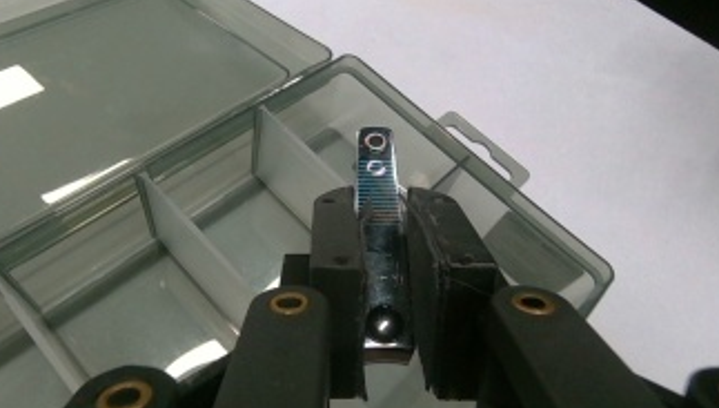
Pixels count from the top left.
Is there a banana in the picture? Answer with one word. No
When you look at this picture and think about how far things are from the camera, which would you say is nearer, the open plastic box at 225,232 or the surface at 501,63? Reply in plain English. In this photo, of the open plastic box at 225,232 and the surface at 501,63, the one closer to the camera is the open plastic box at 225,232.
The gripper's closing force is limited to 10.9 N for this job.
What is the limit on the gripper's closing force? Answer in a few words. 10.9 N
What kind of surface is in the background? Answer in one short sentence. It is a plain, pale surface.
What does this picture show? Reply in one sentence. A black gripper holds a small shiny metal object, which looks like a nail clipper, over an open clear plastic box with dividers.
